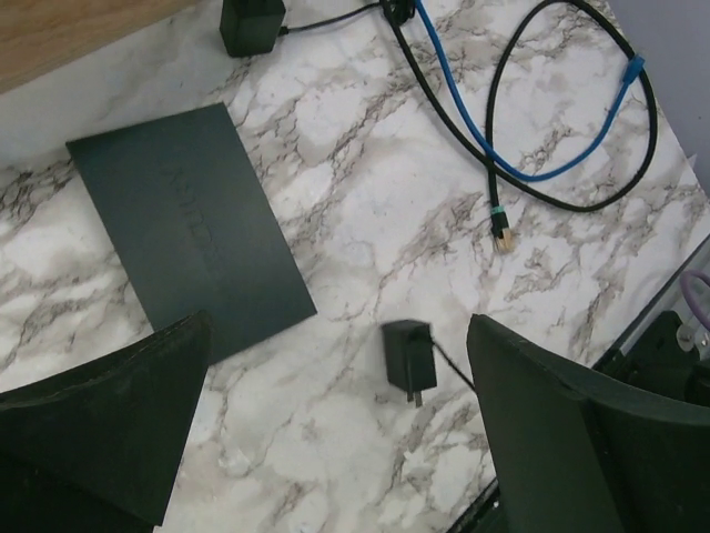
**To put the plug at (x=407, y=338) where the small black adapter block at (x=250, y=24) is, should it go right or left in the photo?**
left

**Image-space vertical direction needed to move the plug at (x=407, y=338) onto the small black adapter block at (x=250, y=24): up or down?**
up

